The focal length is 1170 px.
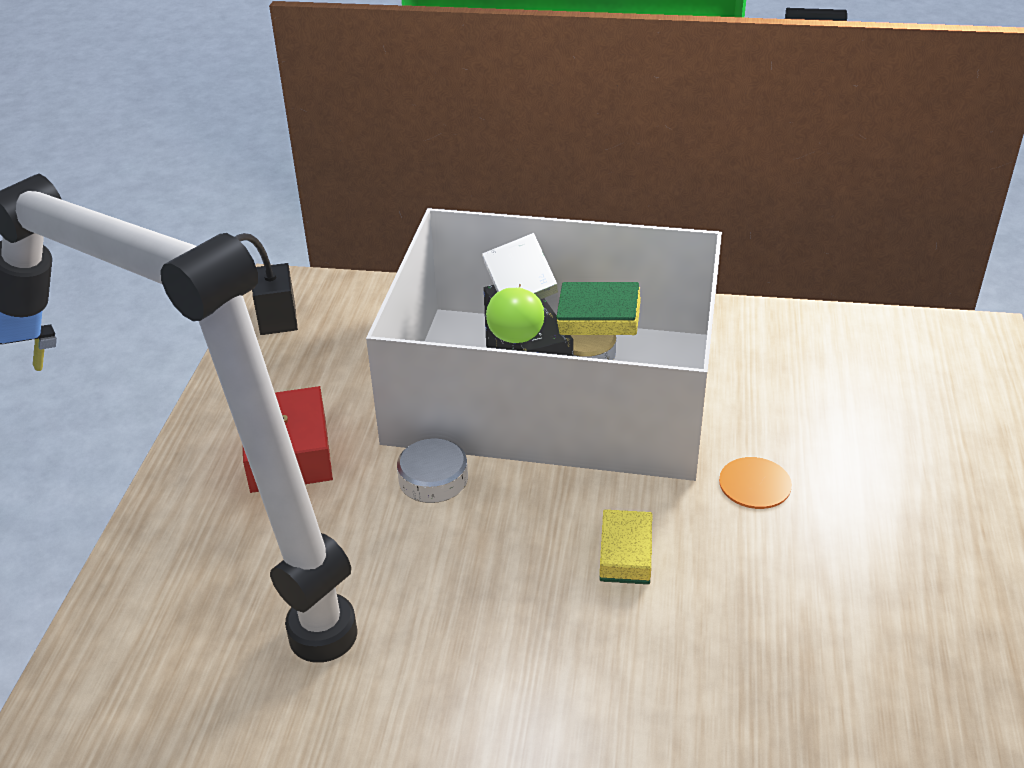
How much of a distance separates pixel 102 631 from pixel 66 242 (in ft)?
1.38

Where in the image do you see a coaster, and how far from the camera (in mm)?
(755, 482), 1422 mm

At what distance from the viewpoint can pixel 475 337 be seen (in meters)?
1.66

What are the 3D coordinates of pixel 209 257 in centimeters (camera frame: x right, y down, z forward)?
(-25.5, -10.7, 99.1)

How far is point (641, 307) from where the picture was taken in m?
1.65

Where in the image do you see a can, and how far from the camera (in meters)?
(432, 470), 1.406 meters

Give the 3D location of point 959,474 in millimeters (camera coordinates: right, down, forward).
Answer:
(545, 110, 1430)

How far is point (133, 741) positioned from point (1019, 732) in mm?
872

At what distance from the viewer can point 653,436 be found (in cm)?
140.0

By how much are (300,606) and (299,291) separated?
69.9 cm

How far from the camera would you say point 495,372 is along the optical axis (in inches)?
54.48

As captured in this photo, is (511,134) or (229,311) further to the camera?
(511,134)

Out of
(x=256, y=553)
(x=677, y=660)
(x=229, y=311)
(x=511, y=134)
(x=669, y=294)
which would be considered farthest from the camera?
(x=511, y=134)

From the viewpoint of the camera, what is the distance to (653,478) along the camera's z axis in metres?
1.44

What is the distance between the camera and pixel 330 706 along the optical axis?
119.1cm

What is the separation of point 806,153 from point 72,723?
1330mm

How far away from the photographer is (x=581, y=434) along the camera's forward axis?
1420mm

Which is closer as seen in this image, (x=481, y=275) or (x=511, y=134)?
(x=481, y=275)

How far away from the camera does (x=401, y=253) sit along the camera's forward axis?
2.09 metres
